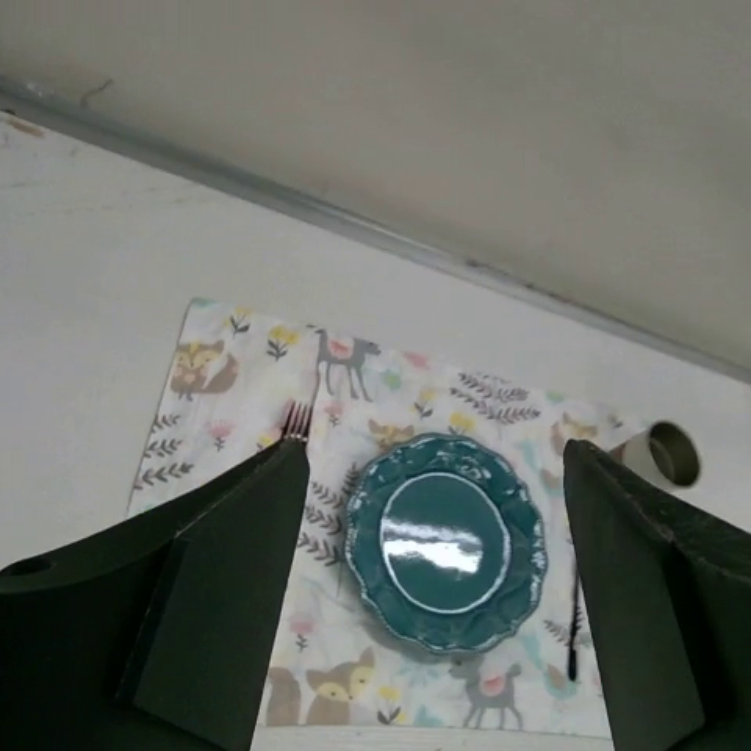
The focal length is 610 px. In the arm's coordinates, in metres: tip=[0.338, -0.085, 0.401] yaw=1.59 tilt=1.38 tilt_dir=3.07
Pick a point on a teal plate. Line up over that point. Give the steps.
Teal plate: pixel (445, 538)
Where the gripper would land: (234, 618)
Offset right in the picture ≈ 0.181 m
Offset up in the picture ≈ 0.080 m
Picture right, in the arm's axes = (cos(yaw), sin(yaw)) = (cos(1.59), sin(1.59)) = (-0.019, 1.000)
Picture up, in the arm's axes = (-sin(yaw), cos(yaw)) = (-1.000, -0.019)
Move = offset right * picture right + offset up * picture up = 0.181 * (-0.019, 1.000) + 0.080 * (-1.000, -0.019) = (-0.083, 0.179) m
Goal = tip + move = (0.338, -0.085) + (-0.083, 0.179) = (0.255, 0.094) m
Distance to move = sqrt((-0.083)^2 + 0.179^2) = 0.197 m
Lined up before moving (within 0.02 m)? 0.197 >= 0.02, so no
